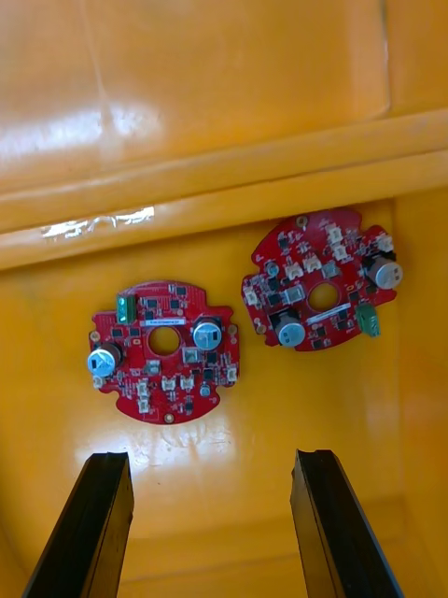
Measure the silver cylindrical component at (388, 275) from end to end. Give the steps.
Actual size ≈ 1.7 cm
Opposite edges: (374, 264), (398, 283)
Size in pixels = sqrt((398 - 374)^2 + (283 - 264)^2) = 31 px
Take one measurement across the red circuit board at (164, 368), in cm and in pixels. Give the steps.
Actual size ≈ 9.2 cm
Opposite edges: (164, 281), (164, 422)
Size in pixels = 422 - 281 = 141 px
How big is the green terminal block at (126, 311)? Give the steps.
Actual size ≈ 1.6 cm
Opposite edges: (126, 295), (126, 323)
Size in pixels = 323 - 295 = 28 px
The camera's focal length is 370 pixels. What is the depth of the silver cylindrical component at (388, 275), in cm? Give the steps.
Distance from the camera = focal length * actual size / size in pixels = 370 * 1.7 / 31 = 20.3 cm
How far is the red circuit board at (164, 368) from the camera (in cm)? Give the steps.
Distance from the camera = focal length * actual size / size in pixels = 370 * 9.2 / 141 = 24.1 cm
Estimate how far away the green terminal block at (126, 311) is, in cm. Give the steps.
Distance from the camera = focal length * actual size / size in pixels = 370 * 1.6 / 28 = 21.1 cm
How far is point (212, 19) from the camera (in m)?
0.186
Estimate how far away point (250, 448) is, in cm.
26.0
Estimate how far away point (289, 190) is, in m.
0.149
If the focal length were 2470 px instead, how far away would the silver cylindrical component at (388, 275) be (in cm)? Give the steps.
Distance from the camera = focal length * actual size / size in pixels = 2470 * 1.7 / 31 = 135.5 cm
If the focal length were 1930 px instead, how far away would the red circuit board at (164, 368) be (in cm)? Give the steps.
Distance from the camera = focal length * actual size / size in pixels = 1930 * 9.2 / 141 = 125.9 cm
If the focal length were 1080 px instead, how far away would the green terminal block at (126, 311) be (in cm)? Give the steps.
Distance from the camera = focal length * actual size / size in pixels = 1080 * 1.6 / 28 = 61.7 cm
